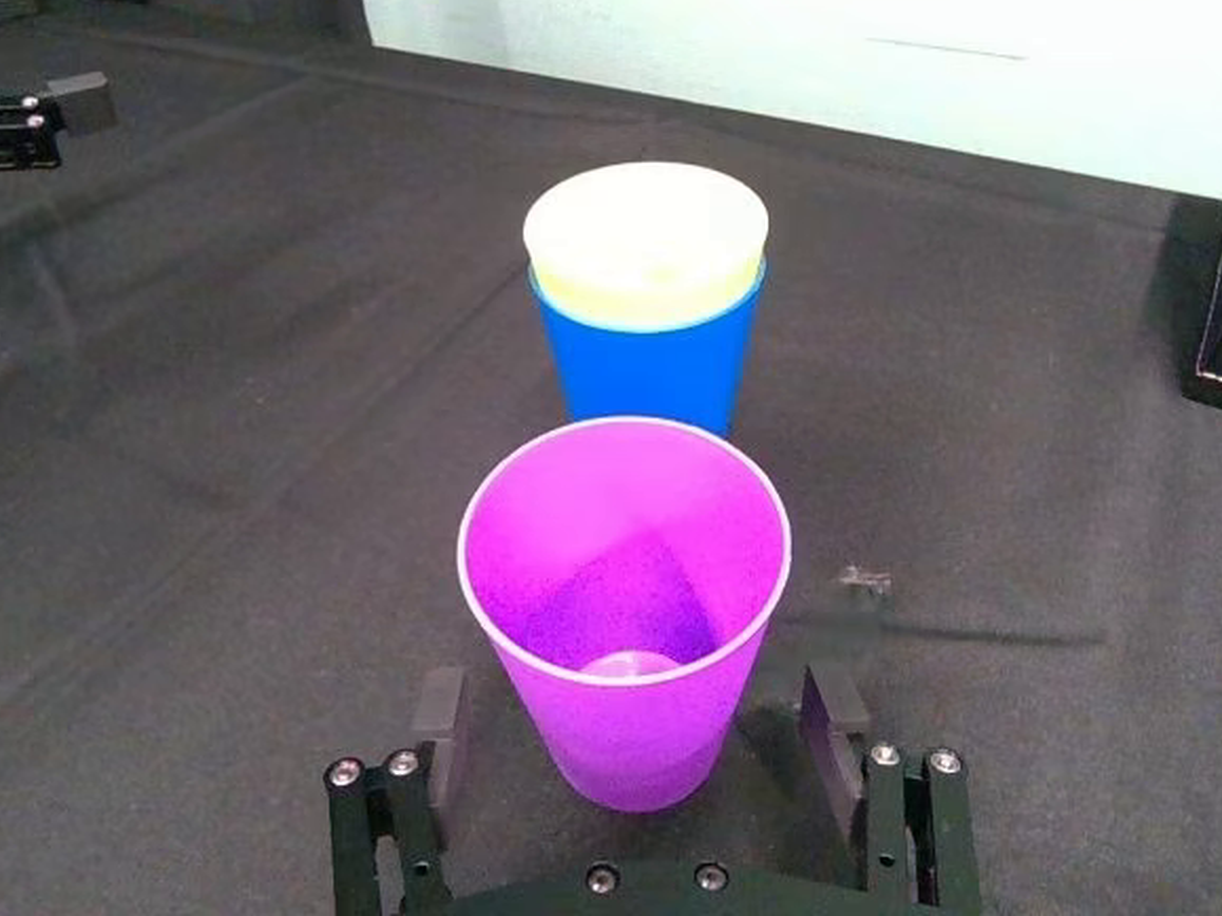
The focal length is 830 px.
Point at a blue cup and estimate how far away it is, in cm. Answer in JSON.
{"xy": [648, 357], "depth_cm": 20.9}
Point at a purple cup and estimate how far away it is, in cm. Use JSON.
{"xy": [627, 600], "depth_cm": 21.6}
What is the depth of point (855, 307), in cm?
33.8
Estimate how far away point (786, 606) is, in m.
0.240
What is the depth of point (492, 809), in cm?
20.5
